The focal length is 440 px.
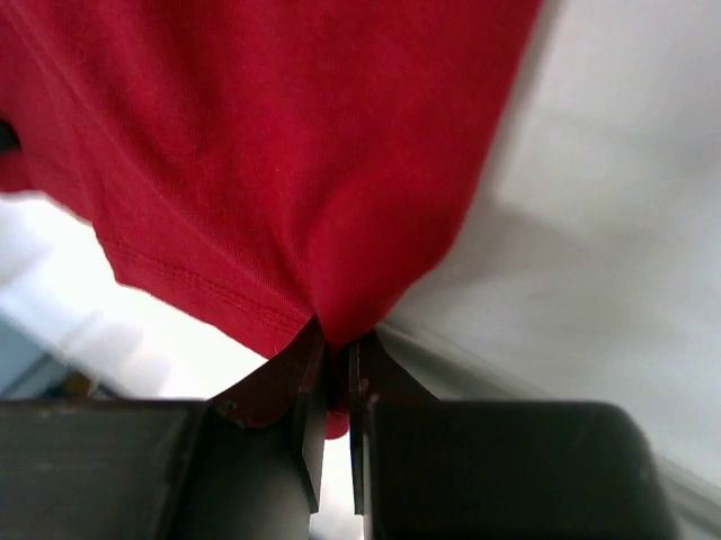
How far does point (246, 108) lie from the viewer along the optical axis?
0.117 m

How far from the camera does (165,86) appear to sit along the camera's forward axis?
4.82 inches

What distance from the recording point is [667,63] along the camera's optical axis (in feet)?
0.211

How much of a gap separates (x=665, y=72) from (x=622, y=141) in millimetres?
12

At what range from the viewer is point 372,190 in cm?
11.0

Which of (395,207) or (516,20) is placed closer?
(516,20)

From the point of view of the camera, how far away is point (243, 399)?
3.09 inches

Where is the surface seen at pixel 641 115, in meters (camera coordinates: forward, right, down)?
(0.071, 0.045, -0.026)

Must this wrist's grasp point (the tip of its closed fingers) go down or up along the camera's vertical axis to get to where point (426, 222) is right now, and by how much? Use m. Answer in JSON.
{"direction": "up", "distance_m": 0.030}

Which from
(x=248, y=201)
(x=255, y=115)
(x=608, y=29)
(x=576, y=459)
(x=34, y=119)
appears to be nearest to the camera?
(x=576, y=459)

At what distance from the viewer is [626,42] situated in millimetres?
65

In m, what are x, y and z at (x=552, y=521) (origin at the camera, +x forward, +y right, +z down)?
(0.030, 0.013, 0.017)

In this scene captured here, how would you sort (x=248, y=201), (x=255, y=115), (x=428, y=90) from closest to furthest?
(x=428, y=90), (x=255, y=115), (x=248, y=201)

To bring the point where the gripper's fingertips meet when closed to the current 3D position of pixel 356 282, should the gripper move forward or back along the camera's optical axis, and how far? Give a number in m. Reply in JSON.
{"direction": "back", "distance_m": 0.028}

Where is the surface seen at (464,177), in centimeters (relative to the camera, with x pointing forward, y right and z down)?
(9.7, 2.3, -2.2)

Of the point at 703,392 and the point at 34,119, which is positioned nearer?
the point at 703,392

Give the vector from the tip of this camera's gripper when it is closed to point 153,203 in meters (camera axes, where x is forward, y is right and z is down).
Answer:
(0.011, -0.069, -0.044)

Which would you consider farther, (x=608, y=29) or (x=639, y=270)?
(x=639, y=270)

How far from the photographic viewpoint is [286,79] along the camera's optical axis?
0.342ft

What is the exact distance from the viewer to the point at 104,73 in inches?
5.22

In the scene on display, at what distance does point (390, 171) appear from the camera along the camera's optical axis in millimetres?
106

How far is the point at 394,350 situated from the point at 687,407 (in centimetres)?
9.1

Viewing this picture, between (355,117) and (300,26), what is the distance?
2.2cm

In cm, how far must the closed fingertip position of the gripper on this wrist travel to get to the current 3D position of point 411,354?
3.2

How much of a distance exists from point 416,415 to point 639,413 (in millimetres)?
116

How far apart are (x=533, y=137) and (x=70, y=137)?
171 millimetres
